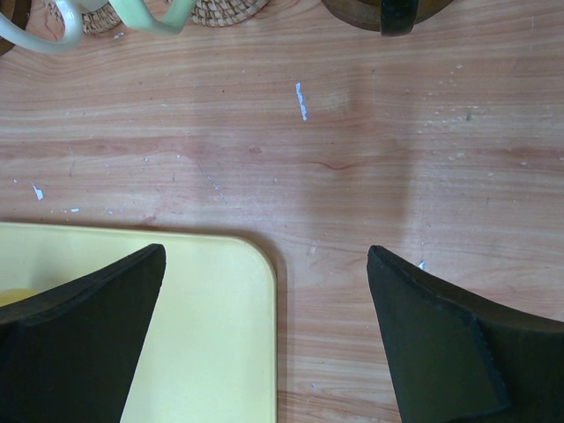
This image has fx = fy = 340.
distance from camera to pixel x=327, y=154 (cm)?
About 23.8 cm
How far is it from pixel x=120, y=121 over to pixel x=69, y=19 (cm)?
About 7.6 cm
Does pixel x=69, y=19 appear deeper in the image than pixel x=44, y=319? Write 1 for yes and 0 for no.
1
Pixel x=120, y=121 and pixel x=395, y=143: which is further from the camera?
Pixel x=120, y=121
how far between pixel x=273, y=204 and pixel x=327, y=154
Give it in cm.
About 5.3 cm
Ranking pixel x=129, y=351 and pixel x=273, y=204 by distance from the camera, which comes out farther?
Pixel x=273, y=204
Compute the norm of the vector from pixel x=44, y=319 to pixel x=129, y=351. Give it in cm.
About 4.8 cm
